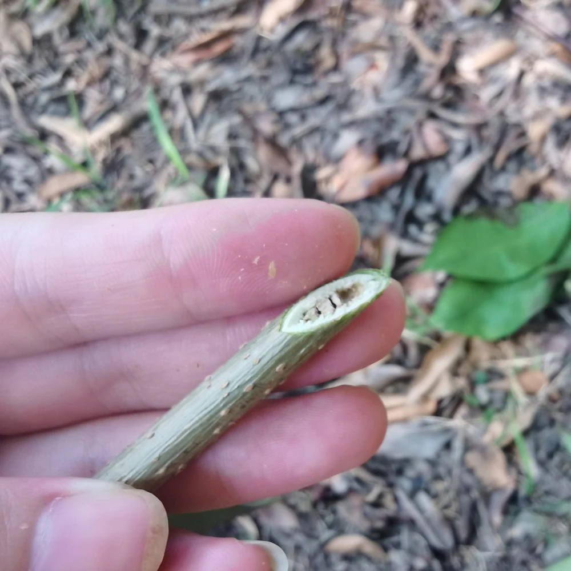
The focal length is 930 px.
### Tell me the distance from the viewpoint to the green leaf @ (491,306).
34.2 centimetres

### Straight-line distance, the wood chip @ (372,181) to the grass blade @ (165,137)?
9.1 centimetres

### The length of the wood chip @ (372,181) is what?
3.3 centimetres

